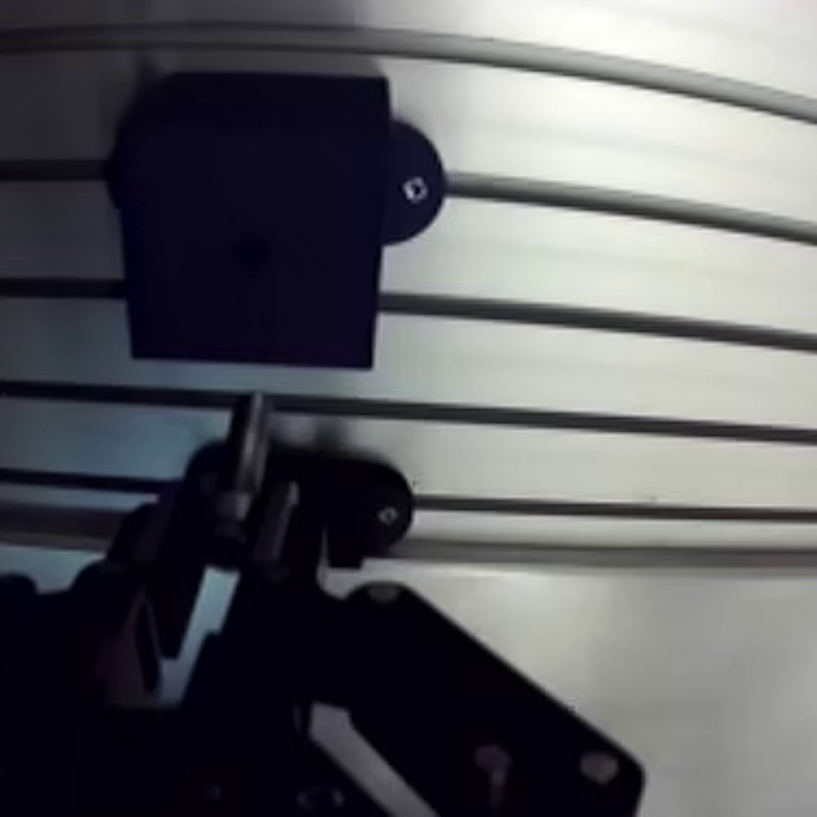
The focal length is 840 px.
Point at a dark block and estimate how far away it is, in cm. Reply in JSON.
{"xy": [248, 159], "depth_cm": 21.2}
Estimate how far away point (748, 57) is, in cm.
25.5
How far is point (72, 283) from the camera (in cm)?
31.2
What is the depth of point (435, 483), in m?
0.370
